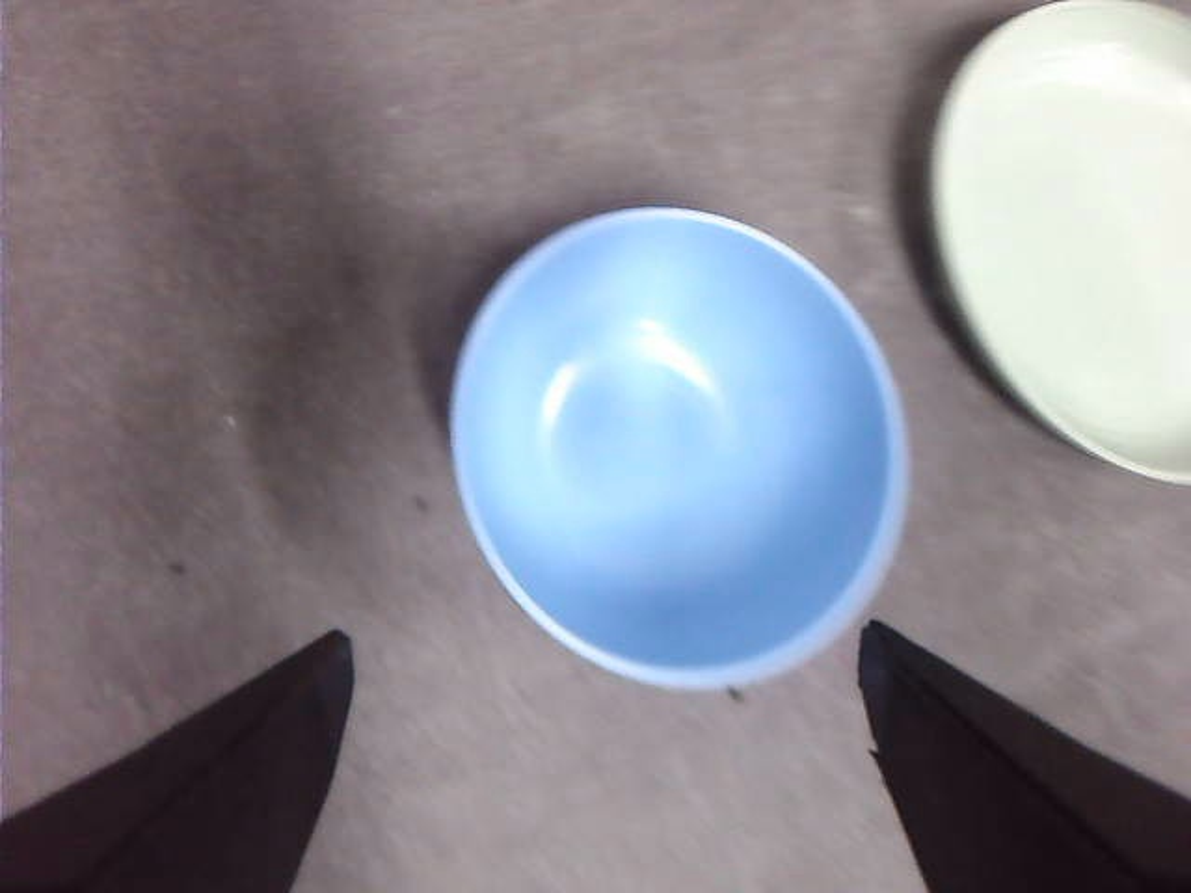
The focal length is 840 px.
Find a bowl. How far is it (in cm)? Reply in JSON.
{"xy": [680, 449], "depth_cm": 29.4}
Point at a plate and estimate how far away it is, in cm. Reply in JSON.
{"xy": [1080, 224], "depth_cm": 35.3}
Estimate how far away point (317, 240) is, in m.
0.282
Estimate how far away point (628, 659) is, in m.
0.232
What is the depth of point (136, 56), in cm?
27.7
